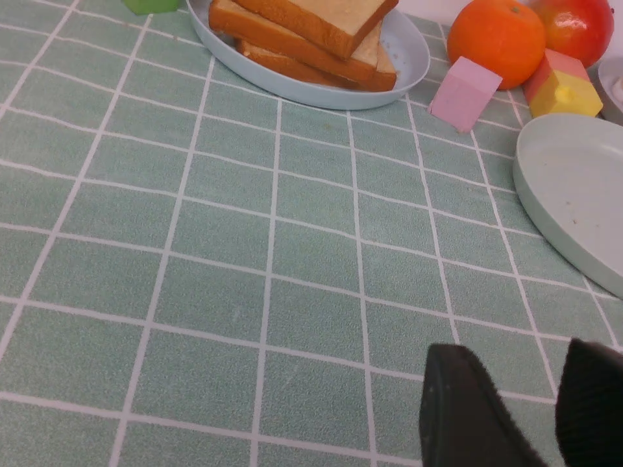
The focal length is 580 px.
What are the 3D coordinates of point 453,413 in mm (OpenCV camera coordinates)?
(22, 28, 93)

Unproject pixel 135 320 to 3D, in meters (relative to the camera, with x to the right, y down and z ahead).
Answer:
(-0.073, 0.036, 0.241)

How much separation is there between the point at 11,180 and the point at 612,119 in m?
0.47

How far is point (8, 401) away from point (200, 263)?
0.10 m

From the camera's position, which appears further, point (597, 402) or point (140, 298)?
point (140, 298)

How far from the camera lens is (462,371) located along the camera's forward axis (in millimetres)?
103

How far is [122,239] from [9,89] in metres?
0.12

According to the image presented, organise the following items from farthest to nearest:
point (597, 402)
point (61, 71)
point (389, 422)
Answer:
1. point (61, 71)
2. point (389, 422)
3. point (597, 402)

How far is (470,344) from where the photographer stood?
29.0cm

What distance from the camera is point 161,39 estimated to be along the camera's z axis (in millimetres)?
398

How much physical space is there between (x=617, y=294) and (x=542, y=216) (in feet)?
0.20

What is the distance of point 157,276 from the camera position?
26.0 cm

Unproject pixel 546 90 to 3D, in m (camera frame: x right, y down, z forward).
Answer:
(0.184, -0.112, 0.470)

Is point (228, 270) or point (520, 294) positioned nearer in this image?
point (228, 270)

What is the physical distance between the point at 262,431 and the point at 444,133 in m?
0.27

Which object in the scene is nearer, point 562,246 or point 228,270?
point 228,270

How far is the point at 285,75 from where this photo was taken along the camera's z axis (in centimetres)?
39.9

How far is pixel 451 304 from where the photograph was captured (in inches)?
12.05

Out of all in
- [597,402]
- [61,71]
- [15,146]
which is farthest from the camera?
[61,71]

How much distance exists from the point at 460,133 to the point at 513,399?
21.7 centimetres

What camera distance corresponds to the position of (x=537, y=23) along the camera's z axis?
46.6 cm

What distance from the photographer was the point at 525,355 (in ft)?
0.97

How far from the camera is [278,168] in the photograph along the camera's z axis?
13.40 inches
